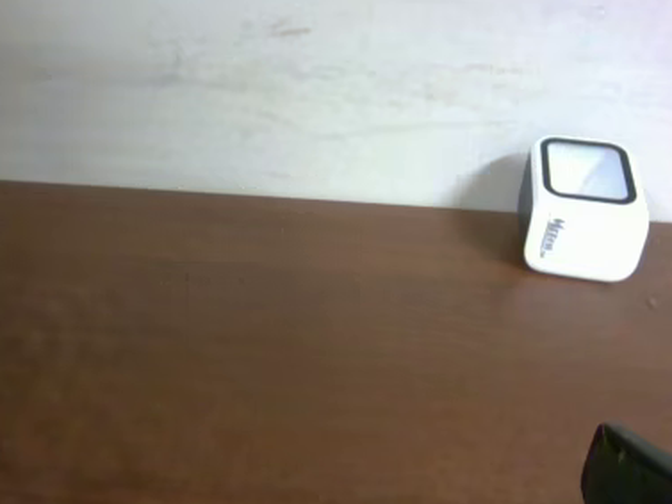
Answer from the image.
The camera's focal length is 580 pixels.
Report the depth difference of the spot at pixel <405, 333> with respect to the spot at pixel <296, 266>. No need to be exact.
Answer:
approx. -0.07 m
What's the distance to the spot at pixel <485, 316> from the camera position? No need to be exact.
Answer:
approx. 0.45 m
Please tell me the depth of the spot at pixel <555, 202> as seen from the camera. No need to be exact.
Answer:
approx. 0.51 m
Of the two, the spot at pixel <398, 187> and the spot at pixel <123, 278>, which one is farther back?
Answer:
the spot at pixel <398, 187>
